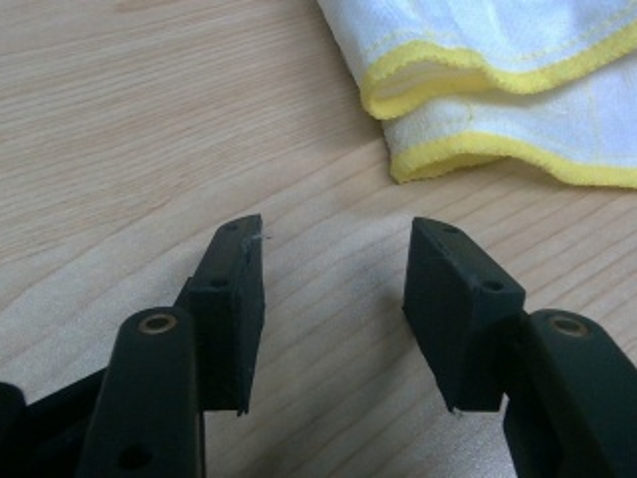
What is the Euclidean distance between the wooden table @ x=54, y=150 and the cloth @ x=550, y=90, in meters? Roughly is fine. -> They're about 0.15 m apart.
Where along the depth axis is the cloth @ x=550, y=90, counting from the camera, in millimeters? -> Estimated at 127 mm.
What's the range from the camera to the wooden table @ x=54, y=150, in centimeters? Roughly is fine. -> Around 13 cm.
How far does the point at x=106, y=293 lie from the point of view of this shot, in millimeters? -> 107 mm or so.
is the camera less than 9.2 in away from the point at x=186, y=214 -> yep
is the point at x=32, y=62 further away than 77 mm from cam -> yep
